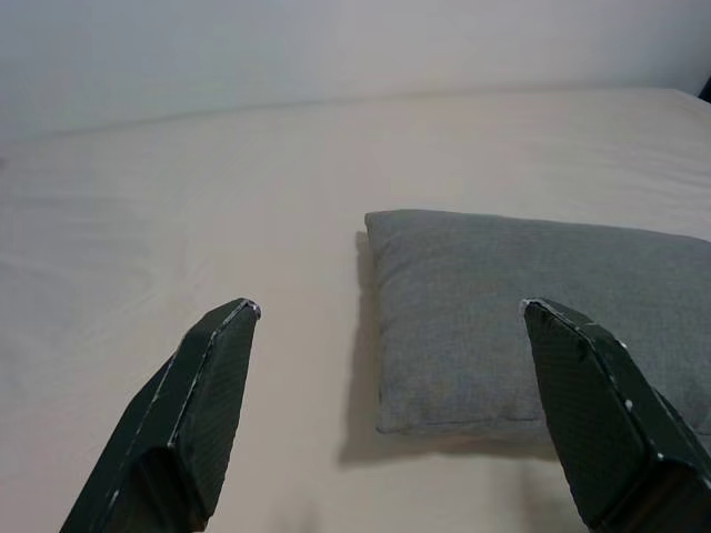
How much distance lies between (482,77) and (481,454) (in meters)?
0.807

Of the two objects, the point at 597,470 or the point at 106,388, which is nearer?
the point at 597,470

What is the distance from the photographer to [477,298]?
1.105 ft

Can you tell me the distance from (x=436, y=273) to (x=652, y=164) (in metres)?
0.656

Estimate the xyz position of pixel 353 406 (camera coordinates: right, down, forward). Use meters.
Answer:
(-0.002, 0.122, 0.392)

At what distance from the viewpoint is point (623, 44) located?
0.968 metres

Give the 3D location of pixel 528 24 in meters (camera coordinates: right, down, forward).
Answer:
(0.338, -0.471, 0.882)

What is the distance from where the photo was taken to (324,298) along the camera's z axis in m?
0.491

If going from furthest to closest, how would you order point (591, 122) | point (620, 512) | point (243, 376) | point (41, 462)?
point (591, 122) → point (41, 462) → point (243, 376) → point (620, 512)

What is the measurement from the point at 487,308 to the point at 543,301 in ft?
0.757

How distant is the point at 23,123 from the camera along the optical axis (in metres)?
0.812

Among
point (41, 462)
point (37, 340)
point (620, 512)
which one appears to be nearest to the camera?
point (620, 512)

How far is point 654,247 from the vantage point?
399 millimetres

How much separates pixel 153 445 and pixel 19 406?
0.458 m

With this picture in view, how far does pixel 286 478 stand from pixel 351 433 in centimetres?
6.1

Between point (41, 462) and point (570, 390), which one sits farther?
point (41, 462)

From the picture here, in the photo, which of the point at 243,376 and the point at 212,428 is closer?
the point at 212,428

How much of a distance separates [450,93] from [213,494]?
0.974 m

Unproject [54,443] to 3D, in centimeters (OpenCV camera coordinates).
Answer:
(-25.4, 15.1, 38.4)

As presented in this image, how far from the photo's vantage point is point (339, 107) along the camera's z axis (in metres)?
0.879

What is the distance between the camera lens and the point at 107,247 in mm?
581

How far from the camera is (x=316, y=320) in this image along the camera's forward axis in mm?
468

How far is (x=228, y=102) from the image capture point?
0.853m
